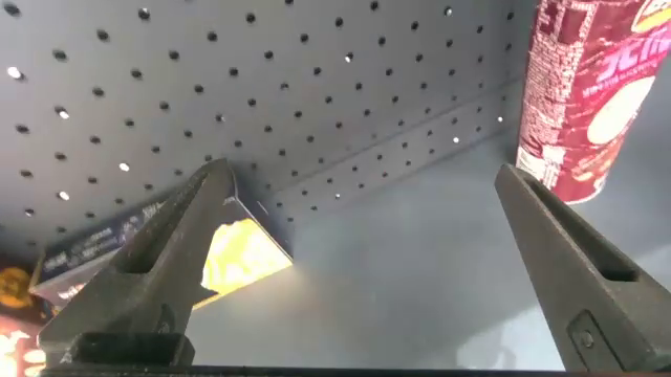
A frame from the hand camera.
1. How far is the spot at pixel (150, 44) from me, looking through this camera?
~18.7 centimetres
2. Is the spot at pixel (153, 79) or is the spot at pixel (615, 176) the farther one from the camera?
The spot at pixel (615, 176)
3. Could you tell me how far apart the spot at pixel (488, 130) and the spot at pixel (615, 176) really are?
~10.8 centimetres
4. Give me the depth of the spot at pixel (488, 130).
~33.2 centimetres
5. So how far is the spot at pixel (604, 285) from the spot at pixel (284, 131)?
~21.6 centimetres
6. Please compare the spot at pixel (311, 195) and the spot at pixel (604, 285) and say which is nearer to the camera.
The spot at pixel (604, 285)
